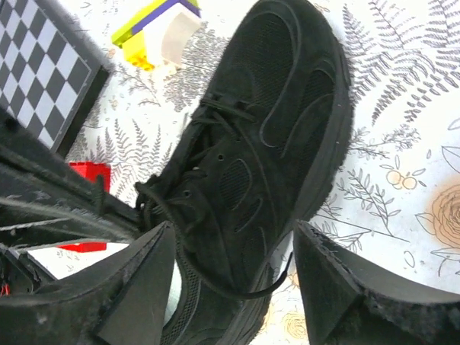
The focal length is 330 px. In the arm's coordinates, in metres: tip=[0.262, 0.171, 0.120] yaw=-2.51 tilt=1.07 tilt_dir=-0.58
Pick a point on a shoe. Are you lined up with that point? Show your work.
Shoe: at (244, 180)
Spot straight below the gripper: (321, 221)
Error right in the image ≈ -0.023 m
Error up in the image ≈ 0.027 m
Image right, in the arm's axes = (cos(yaw), sin(yaw)) = (cos(-2.51), sin(-2.51)) = (-0.807, -0.590)
Image up, in the arm's axes = (-sin(yaw), cos(yaw)) = (0.590, -0.807)
Move = error right · image right + error up · image up = -0.023 · (-0.807, -0.590) + 0.027 · (0.590, -0.807) = (0.034, -0.008) m
Goal = tip + move = (0.262, 0.171) + (0.034, -0.008) = (0.296, 0.163) m
Length of the move = √(0.034² + (-0.008)²) = 0.035 m
Lined up (within 0.02 m)? 0.035 ≥ 0.02, so no
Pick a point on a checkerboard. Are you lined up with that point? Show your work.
Checkerboard: at (40, 74)
Spot straight below the gripper: (321, 221)
Error right in the image ≈ -0.375 m
Error up in the image ≈ 0.197 m
Image right, in the arm's axes = (cos(yaw), sin(yaw)) = (cos(-2.51), sin(-2.51)) = (-0.807, -0.590)
Image up, in the arm's axes = (-sin(yaw), cos(yaw)) = (0.590, -0.807)
Move = error right · image right + error up · image up = -0.375 · (-0.807, -0.590) + 0.197 · (0.590, -0.807) = (0.419, 0.062) m
Goal = tip + move = (0.262, 0.171) + (0.419, 0.062) = (0.681, 0.233) m
Length of the move = √(0.419² + 0.062²) = 0.424 m
Lined up (within 0.02 m)? 0.424 ≥ 0.02, so no
